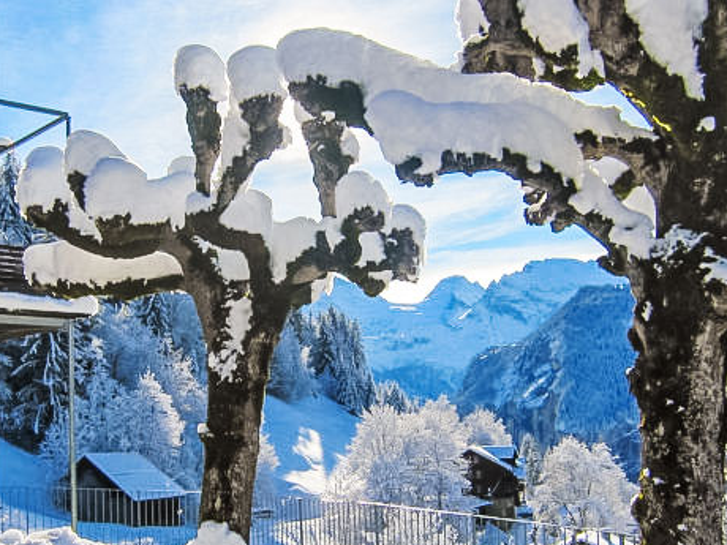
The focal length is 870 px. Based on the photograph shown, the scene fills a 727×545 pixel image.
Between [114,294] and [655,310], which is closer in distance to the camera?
[655,310]

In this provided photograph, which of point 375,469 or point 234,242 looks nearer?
point 234,242

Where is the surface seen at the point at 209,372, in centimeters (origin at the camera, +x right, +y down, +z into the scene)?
(-186, 120, 1040)

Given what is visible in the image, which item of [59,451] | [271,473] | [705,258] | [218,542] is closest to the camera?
[705,258]

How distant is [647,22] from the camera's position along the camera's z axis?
230 inches

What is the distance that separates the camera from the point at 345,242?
9.92 m

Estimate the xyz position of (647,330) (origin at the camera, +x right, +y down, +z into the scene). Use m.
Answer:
(1.92, 0.40, 5.95)

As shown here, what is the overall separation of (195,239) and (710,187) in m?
6.11

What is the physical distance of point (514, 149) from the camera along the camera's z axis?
20.3ft

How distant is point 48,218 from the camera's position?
32.3ft

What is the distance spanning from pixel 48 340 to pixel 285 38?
40879mm

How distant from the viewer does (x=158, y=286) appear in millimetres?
11546

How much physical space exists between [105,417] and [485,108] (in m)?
40.5

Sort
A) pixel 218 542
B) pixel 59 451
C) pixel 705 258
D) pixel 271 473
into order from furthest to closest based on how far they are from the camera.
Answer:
pixel 271 473, pixel 59 451, pixel 218 542, pixel 705 258

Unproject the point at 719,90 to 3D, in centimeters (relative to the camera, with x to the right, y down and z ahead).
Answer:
(237, -121, 594)

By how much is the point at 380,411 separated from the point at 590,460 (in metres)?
22.7

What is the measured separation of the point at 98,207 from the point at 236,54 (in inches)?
90.2

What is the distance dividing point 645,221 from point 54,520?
3203 cm

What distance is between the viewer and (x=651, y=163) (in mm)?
6265

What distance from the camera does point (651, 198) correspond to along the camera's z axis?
271 inches

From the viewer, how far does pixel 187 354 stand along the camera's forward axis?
6219 cm

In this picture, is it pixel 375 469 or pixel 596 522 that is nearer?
pixel 375 469

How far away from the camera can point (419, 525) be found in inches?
1129
